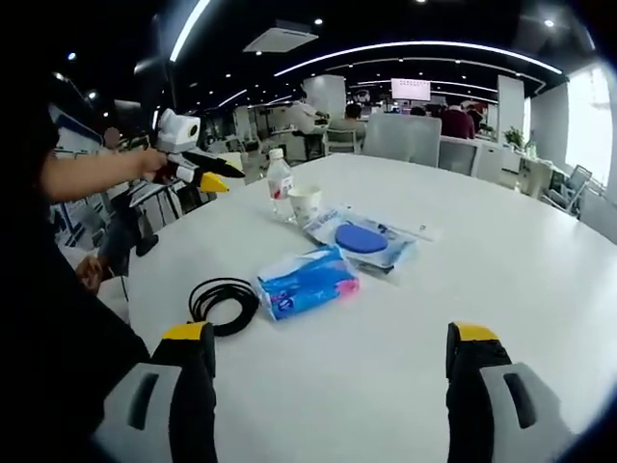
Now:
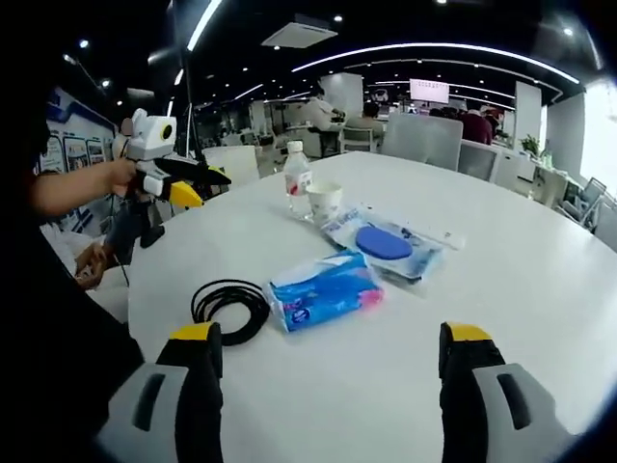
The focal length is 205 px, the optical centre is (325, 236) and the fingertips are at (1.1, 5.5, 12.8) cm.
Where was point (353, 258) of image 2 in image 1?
[330, 252]
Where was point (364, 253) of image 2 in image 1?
[342, 248]
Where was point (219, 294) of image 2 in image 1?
[213, 292]
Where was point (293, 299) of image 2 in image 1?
[279, 291]
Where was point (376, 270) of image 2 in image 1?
[352, 262]
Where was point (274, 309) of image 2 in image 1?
[262, 300]
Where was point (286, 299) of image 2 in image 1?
[272, 291]
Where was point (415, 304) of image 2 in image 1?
[390, 292]
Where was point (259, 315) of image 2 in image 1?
[250, 308]
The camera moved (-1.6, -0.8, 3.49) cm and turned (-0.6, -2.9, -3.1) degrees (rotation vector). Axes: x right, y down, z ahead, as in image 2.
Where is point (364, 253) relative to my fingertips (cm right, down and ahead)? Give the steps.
Match in image 1: (342, 248)
Lens distortion: too large to triangulate
Depth ≈ 35.1 cm
Right of the camera ≈ 6.9 cm
Down from the camera ≈ 2.9 cm
From the fingertips = (right, down, depth) - fingertips = (6.9, 2.9, 35.1) - (1.1, 5.5, 12.8) = (5.8, -2.6, 22.3) cm
Would the fingertips close on that exact spot? no
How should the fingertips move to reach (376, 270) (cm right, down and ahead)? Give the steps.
Match in image 1: (352, 262)
Lens distortion: small
With the camera's turn undone = (352, 262) rotated by (0.6, 2.9, 3.1) degrees = (361, 262)
Disparity in x = 361 - 376 = -15 px
Pixels from centre = 361 - 325 = 36 px
Depth = (focal length · move right - pixels from centre · move ahead) / disparity = (205 · (-1.6) - 36 · 3.49) / (-15) = (-328 - 125.64) / (-15) = -453.64 / (-15) = 30.2 cm
Right of the camera ≈ 7.8 cm
Down from the camera ≈ 5.2 cm
From the fingertips = (right, down, depth) - fingertips = (7.8, 5.2, 30.2) - (1.1, 5.5, 12.8) = (6.7, -0.3, 17.4) cm
Would the fingertips close on that exact spot? no
